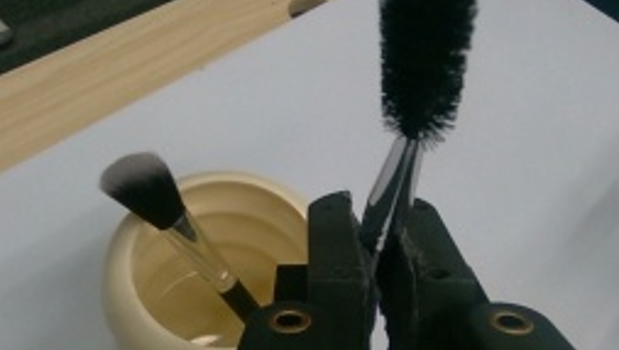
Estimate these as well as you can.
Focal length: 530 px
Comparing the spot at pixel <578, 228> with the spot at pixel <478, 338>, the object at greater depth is the spot at pixel <578, 228>.
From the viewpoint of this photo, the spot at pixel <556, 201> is 15.7 inches away.
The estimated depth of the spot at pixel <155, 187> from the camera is 8.2 inches.
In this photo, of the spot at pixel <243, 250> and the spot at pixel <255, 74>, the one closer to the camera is the spot at pixel <243, 250>.
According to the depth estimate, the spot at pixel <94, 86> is 16.4 inches from the camera.
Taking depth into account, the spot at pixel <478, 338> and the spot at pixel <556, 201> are 14.6 inches apart.
